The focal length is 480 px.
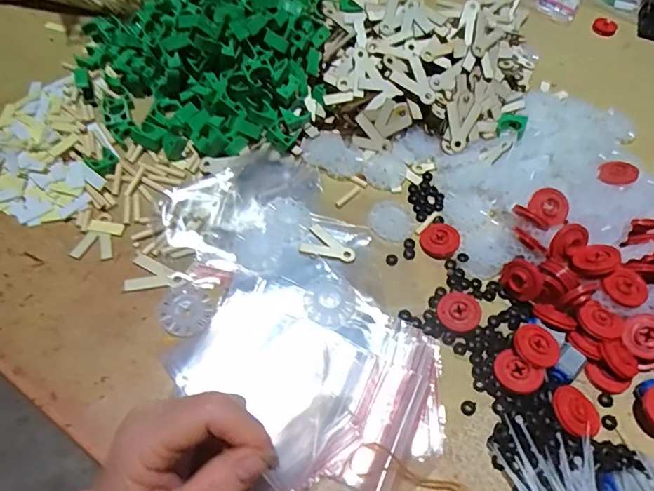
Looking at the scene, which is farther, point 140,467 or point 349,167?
point 349,167

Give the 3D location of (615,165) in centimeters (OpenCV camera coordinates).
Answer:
(25.5, -7.0, 42.0)

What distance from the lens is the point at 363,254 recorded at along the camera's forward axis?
395mm

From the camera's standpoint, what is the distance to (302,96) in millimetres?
449

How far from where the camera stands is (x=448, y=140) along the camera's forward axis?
44.6 cm

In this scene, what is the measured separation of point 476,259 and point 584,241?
0.274ft

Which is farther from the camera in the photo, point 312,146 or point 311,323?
point 312,146

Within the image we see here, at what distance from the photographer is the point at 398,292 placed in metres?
0.379

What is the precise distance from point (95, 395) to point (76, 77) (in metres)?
0.293

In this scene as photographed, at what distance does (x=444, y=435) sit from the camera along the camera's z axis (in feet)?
1.060

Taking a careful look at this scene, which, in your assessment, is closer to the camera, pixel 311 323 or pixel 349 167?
pixel 311 323

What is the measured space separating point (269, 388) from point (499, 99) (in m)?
0.340

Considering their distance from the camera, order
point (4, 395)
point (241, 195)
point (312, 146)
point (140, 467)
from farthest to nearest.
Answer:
point (4, 395) > point (312, 146) > point (241, 195) > point (140, 467)

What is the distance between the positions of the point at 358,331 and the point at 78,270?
0.221 meters

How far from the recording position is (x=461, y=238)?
402mm

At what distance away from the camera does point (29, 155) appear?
16.47 inches

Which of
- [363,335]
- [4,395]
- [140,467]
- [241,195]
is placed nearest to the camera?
[140,467]

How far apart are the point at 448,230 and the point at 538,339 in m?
0.112

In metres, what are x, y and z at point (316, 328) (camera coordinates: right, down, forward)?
(-0.008, 0.061, 0.351)

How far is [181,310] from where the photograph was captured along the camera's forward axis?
35.5 centimetres

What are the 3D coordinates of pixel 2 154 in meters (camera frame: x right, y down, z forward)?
(-0.287, -0.080, 0.421)

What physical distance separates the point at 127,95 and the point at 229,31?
0.392 feet

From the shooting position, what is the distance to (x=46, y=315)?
35.0 cm
